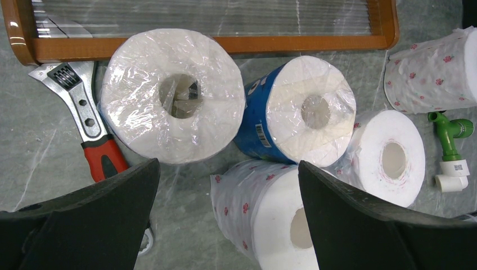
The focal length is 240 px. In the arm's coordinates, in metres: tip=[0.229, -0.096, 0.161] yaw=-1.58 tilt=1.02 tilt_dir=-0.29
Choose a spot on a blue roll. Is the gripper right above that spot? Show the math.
Blue roll: pixel (298, 113)
Going straight down, the gripper lands at: (206, 162)
Offset right in the image ≈ 0.090 m
Offset up in the image ≈ 0.046 m
Image right, in the arm's axes = (cos(yaw), sin(yaw)) = (cos(-1.58), sin(-1.58)) = (-0.009, -1.000)
Image up, in the arm's axes = (-sin(yaw), cos(yaw)) = (1.000, -0.009)
Move = offset right × image right + offset up × image up = 0.090 × (-0.009, -1.000) + 0.046 × (1.000, -0.009) = (0.045, -0.090) m
Goal = tip + move = (0.229, -0.096) + (0.045, -0.090) = (0.274, -0.186) m
Length of the move = √(0.045² + (-0.090)²) = 0.101 m
Lined up (within 0.02 m)? 0.101 ≥ 0.02, so no
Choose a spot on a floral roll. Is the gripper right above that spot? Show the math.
Floral roll: pixel (264, 220)
Going straight down, the gripper lands at: (206, 162)
Offset right in the image ≈ 0.049 m
Offset up in the image ≈ -0.048 m
Image right, in the arm's axes = (cos(yaw), sin(yaw)) = (cos(-1.58), sin(-1.58)) = (-0.009, -1.000)
Image up, in the arm's axes = (-sin(yaw), cos(yaw)) = (1.000, -0.009)
Move = offset right × image right + offset up × image up = 0.049 × (-0.009, -1.000) + (-0.048) × (1.000, -0.009) = (-0.048, -0.049) m
Goal = tip + move = (0.229, -0.096) + (-0.048, -0.049) = (0.181, -0.145) m
Length of the move = √((-0.048)² + (-0.049)²) = 0.069 m
Lined up (within 0.02 m)? 0.069 ≥ 0.02, so no
